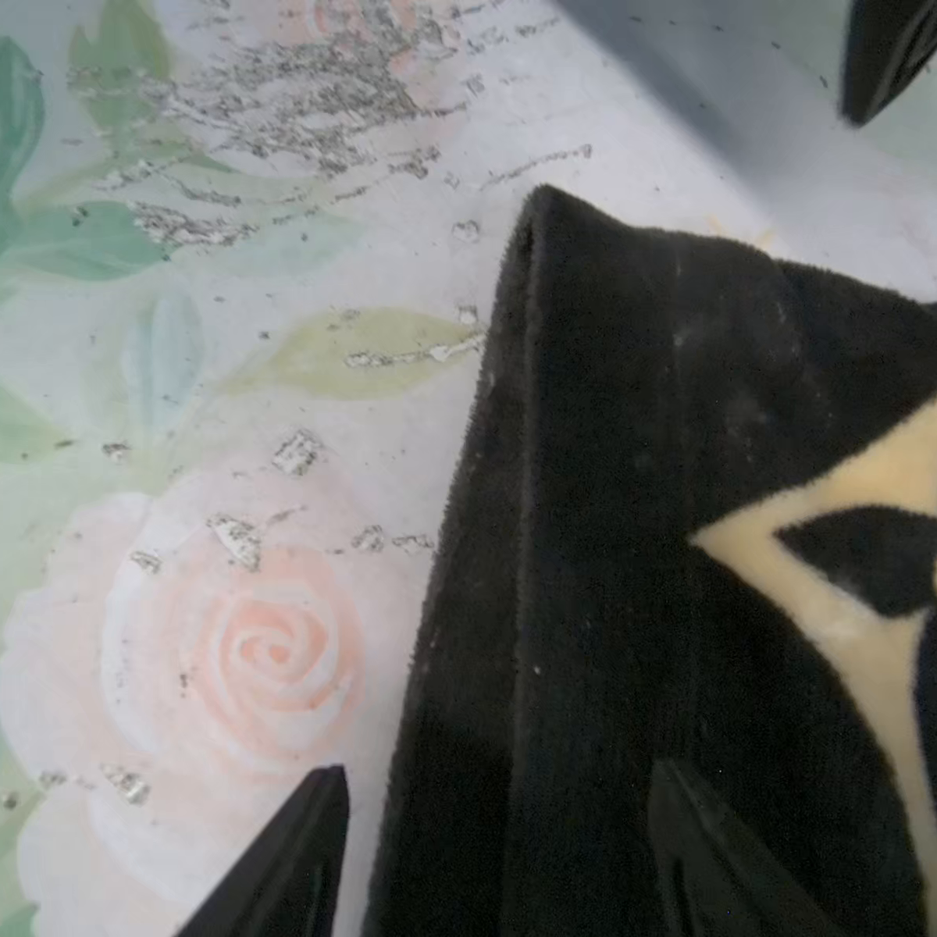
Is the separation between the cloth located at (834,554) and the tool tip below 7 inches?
Yep.
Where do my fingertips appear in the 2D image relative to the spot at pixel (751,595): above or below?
Below.
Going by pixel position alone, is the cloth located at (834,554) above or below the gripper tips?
Above.
